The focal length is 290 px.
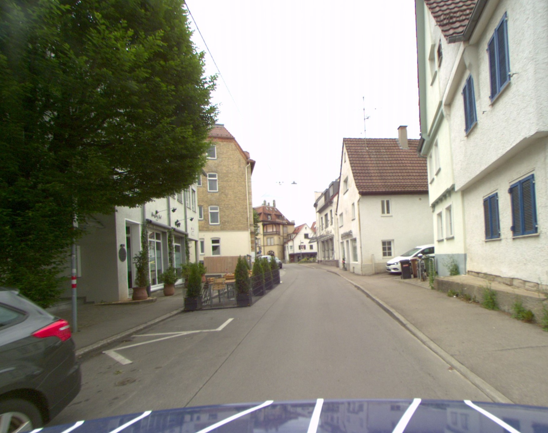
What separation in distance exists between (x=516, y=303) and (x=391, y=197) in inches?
515

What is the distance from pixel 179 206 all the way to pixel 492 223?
15.5 m

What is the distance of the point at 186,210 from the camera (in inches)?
743

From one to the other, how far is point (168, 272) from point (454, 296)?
411 inches

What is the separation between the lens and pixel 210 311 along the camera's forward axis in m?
9.24

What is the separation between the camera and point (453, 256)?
9.35 metres

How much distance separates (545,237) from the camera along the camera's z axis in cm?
410

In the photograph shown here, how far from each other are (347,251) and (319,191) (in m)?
22.9

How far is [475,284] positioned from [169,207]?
14.1 metres

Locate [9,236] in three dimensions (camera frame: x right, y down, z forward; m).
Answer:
(-4.98, 0.46, 6.47)

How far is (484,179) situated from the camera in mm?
6424

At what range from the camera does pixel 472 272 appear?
24.8ft

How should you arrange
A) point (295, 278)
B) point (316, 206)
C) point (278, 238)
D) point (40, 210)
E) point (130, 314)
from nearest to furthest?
point (40, 210) → point (130, 314) → point (295, 278) → point (316, 206) → point (278, 238)

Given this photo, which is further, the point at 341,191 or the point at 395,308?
the point at 341,191

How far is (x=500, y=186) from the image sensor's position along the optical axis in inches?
229

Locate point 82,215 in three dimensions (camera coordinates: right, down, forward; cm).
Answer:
(-366, 4, 643)

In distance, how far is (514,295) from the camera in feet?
16.7

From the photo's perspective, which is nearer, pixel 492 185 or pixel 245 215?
pixel 492 185

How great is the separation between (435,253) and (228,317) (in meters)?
9.94

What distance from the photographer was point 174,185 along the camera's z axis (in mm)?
7904

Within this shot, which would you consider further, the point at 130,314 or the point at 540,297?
the point at 130,314

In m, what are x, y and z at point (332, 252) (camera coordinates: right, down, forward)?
(7.02, 4.25, 32.87)

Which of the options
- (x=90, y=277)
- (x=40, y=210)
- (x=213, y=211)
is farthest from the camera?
(x=213, y=211)
